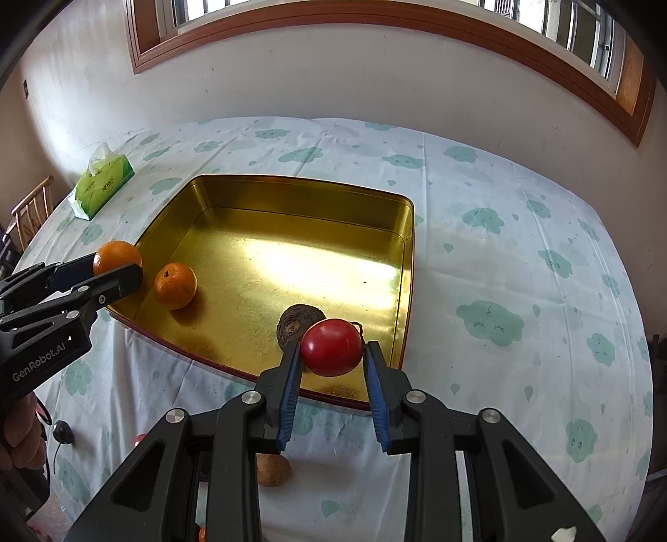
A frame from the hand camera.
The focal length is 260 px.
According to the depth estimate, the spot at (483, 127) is 432 mm from the camera.
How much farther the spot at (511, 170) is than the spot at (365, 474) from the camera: 222 mm.
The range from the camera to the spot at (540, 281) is 222 mm.
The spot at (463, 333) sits 192 mm from the camera.
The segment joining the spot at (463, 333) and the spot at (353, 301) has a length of 98 mm.
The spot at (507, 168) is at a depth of 358 mm.
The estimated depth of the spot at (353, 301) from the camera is 211 mm.
